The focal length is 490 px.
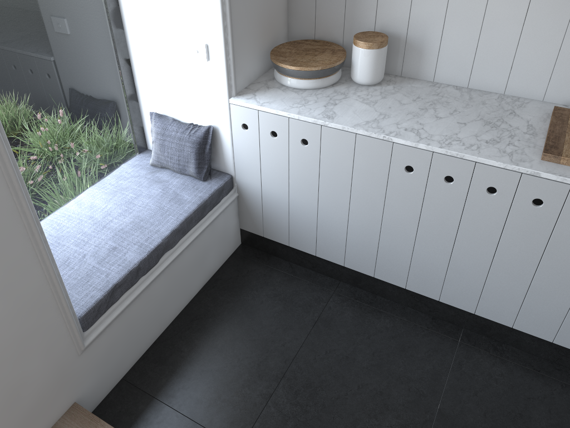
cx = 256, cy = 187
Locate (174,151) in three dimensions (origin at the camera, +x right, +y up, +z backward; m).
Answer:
(-0.41, 0.18, -2.44)

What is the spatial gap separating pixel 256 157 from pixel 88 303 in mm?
984

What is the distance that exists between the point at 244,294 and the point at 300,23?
4.56 feet

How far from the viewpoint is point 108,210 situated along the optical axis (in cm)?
227

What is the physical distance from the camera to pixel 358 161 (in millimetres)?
2046

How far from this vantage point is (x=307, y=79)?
2247 mm

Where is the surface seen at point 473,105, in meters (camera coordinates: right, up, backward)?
(0.92, 0.35, -2.09)

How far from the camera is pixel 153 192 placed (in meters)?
2.37

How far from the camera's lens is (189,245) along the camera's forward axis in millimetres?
2279

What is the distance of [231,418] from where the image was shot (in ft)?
6.38

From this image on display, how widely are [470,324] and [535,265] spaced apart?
46cm

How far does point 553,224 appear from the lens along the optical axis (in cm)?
176

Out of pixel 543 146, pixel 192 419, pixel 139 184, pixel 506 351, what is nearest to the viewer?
pixel 543 146

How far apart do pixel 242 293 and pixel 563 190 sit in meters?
1.46

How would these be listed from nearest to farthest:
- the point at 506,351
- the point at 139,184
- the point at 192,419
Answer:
the point at 192,419 → the point at 506,351 → the point at 139,184

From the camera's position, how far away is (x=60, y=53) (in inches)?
82.4

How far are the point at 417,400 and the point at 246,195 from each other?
3.95 feet

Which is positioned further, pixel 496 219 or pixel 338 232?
pixel 338 232

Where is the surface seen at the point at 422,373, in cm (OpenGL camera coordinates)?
(70, -78, -207)

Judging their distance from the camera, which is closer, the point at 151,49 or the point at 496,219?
the point at 496,219

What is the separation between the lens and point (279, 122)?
84.8 inches

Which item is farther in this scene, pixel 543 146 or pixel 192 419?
pixel 192 419

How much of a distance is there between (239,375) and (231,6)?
1.55m
